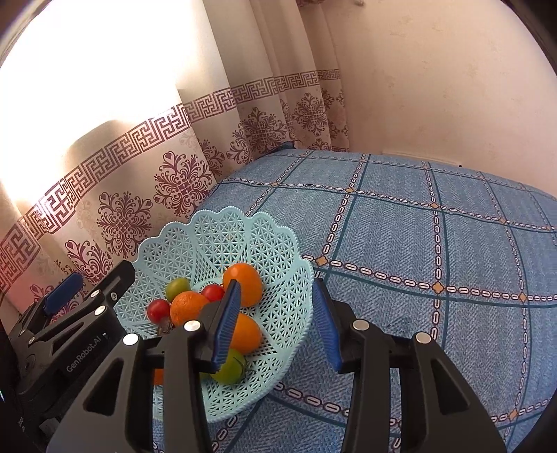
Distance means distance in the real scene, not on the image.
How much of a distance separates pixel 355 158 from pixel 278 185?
172 millimetres

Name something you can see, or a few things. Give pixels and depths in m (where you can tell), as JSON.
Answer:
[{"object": "light blue lattice basket", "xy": [216, 236], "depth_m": 0.245}, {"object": "plain wall", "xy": [435, 86]}, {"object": "blue checked cloth", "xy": [435, 261], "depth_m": 0.180}]

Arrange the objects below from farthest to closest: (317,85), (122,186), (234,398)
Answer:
(317,85) > (122,186) > (234,398)

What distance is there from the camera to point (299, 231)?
260 millimetres

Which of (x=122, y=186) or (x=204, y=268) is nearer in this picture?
(x=204, y=268)

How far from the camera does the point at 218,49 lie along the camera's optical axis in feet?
1.027

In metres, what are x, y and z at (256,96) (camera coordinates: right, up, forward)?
(-0.049, 0.332, 0.459)

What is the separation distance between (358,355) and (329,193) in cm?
25.9

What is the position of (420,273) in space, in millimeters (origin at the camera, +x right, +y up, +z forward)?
(145, -44, 179)

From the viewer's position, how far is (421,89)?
0.601m

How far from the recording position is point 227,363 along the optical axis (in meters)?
0.125

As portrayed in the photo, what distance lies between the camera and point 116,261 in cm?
29.4

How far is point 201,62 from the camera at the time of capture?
0.311m

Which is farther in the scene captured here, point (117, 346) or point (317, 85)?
point (317, 85)

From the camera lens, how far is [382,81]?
68.3cm

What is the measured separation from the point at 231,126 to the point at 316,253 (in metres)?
0.333

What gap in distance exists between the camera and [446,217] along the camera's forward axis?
21.6 cm

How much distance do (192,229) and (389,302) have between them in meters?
0.226
